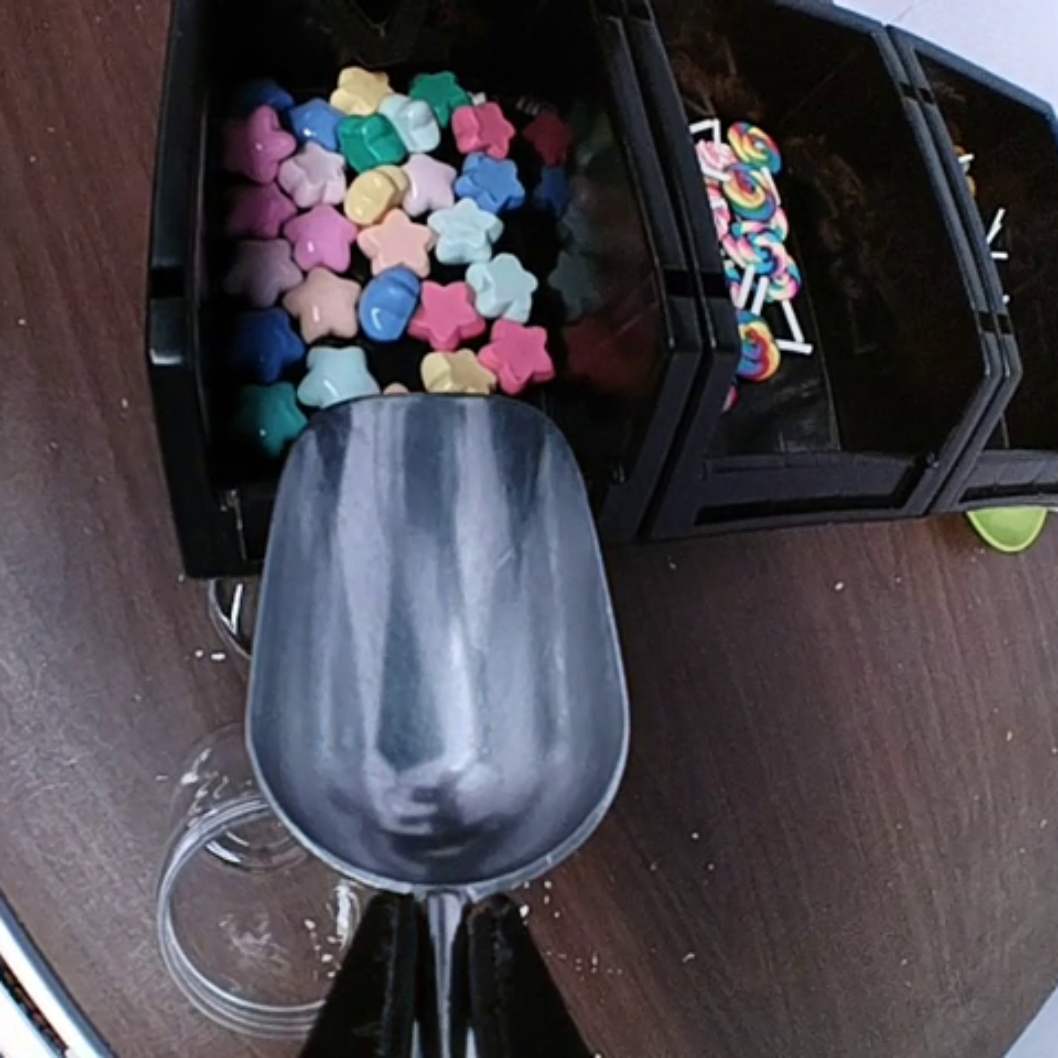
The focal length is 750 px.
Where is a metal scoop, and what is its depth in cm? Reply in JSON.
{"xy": [437, 688], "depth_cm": 10.4}
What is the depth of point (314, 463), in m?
0.132
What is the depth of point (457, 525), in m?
0.121
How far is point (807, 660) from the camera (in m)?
0.347
